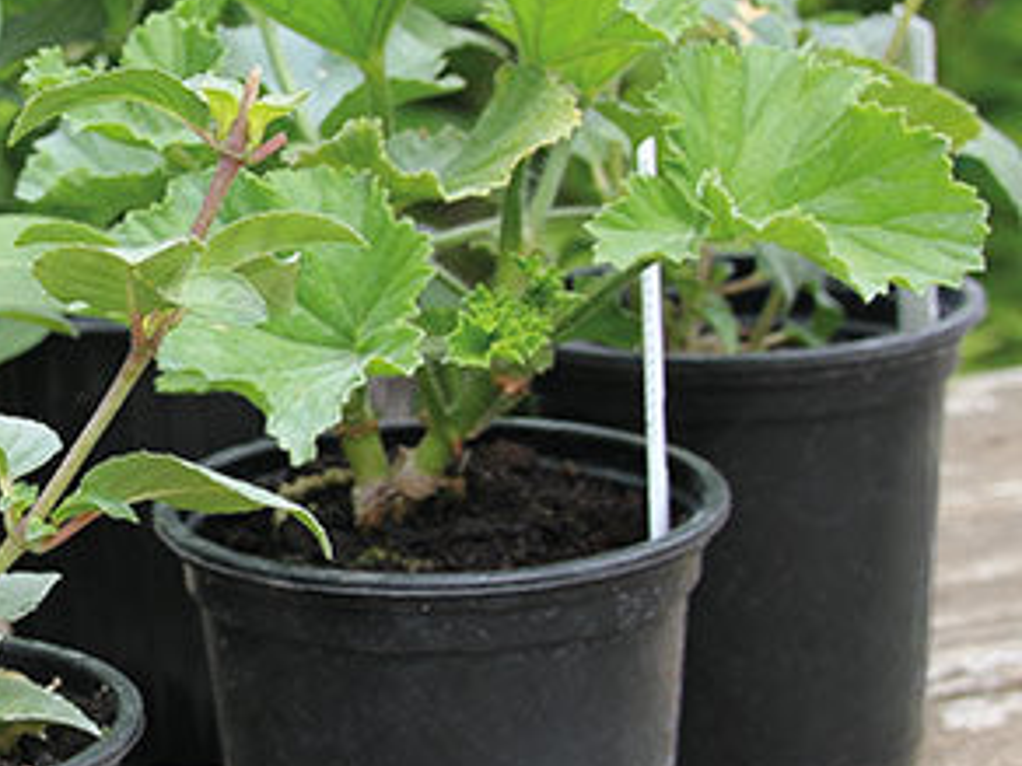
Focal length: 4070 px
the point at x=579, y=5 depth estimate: 699 millimeters
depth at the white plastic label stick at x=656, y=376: 755 millimeters
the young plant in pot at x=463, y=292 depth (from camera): 768 millimeters
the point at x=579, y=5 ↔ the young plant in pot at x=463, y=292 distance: 86 millimeters
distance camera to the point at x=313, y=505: 781 millimeters
